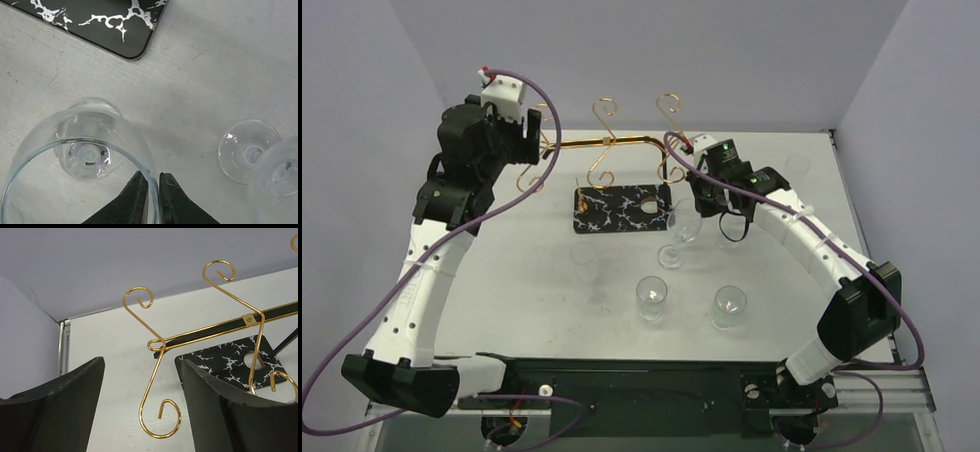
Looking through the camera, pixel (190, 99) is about 31.6 cm away.
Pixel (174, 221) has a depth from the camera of 8.3 cm.
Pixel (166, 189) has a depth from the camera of 11.3 cm.
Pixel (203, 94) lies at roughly 31.5 cm from the camera.
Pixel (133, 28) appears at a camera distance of 29.4 cm.
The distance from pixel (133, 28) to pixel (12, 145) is 17.0 cm.
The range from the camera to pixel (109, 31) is 29.5 cm.
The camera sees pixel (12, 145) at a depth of 32.4 cm.
